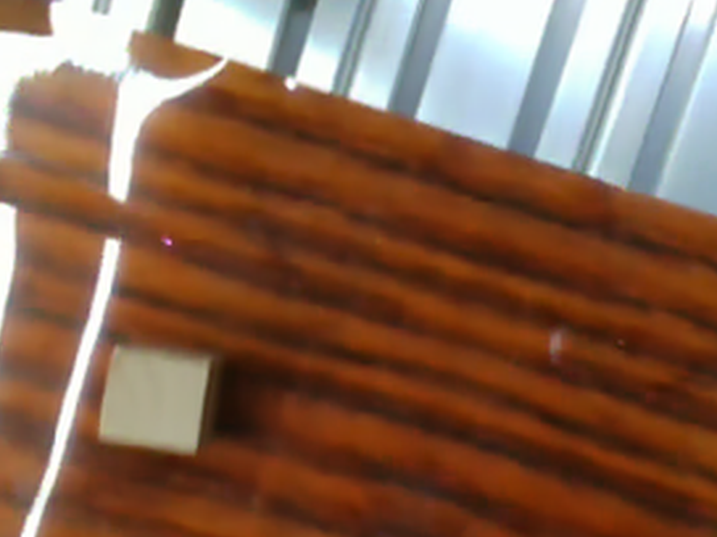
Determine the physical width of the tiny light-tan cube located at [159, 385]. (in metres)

0.032 metres.

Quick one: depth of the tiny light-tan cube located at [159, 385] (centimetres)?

36.2 centimetres.

